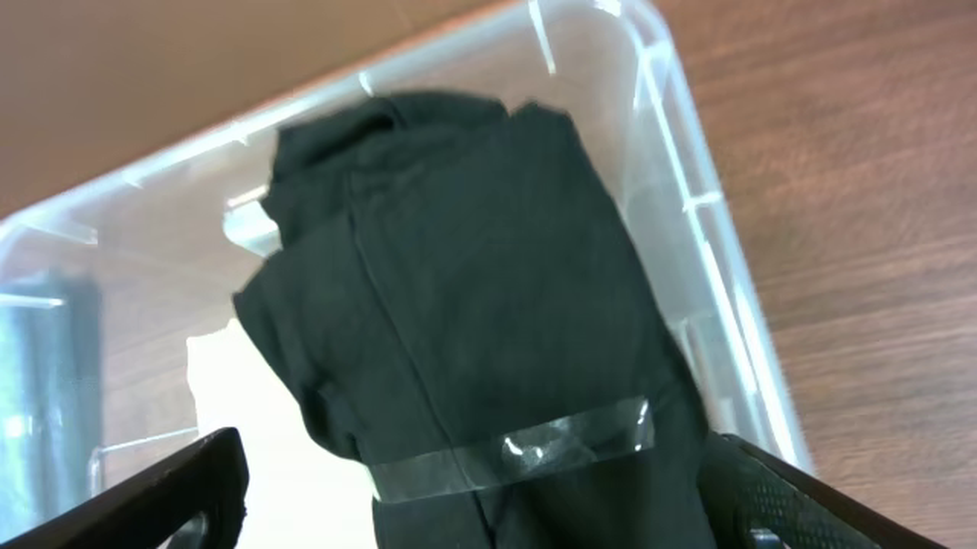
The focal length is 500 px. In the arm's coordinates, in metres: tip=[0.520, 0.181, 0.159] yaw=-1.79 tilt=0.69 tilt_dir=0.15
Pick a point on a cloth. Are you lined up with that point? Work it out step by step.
Cloth: at (310, 490)
Spot straight below the gripper: (577, 407)
Error right in the image ≈ -0.152 m
Error up in the image ≈ -0.050 m
Image right, in the arm's axes = (cos(yaw), sin(yaw)) = (cos(-1.79), sin(-1.79)) = (-0.217, -0.976)
Image up, in the arm's axes = (-sin(yaw), cos(yaw)) = (0.976, -0.217)
Move = error right * image right + error up * image up = -0.152 * (-0.217, -0.976) + (-0.050) * (0.976, -0.217) = (-0.016, 0.159) m
Goal = tip + move = (0.520, 0.181) + (-0.016, 0.159) = (0.504, 0.340) m
Distance to move = sqrt((-0.016)^2 + 0.159^2) = 0.160 m
Lined up (within 0.02 m)? 0.160 >= 0.02, so no
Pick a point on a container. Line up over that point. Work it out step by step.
Container: at (107, 229)
Spot straight below the gripper: (577, 407)
Error right in the image ≈ -0.174 m
Error up in the image ≈ 0.071 m
Image right, in the arm's axes = (cos(yaw), sin(yaw)) = (cos(-1.79), sin(-1.79)) = (-0.217, -0.976)
Image up, in the arm's axes = (-sin(yaw), cos(yaw)) = (0.976, -0.217)
Move = error right * image right + error up * image up = -0.174 * (-0.217, -0.976) + 0.071 * (0.976, -0.217) = (0.107, 0.154) m
Goal = tip + move = (0.520, 0.181) + (0.107, 0.154) = (0.627, 0.335) m
Distance to move = sqrt(0.107^2 + 0.154^2) = 0.188 m
Already lined up (within 0.02 m)? 0.188 >= 0.02, so no
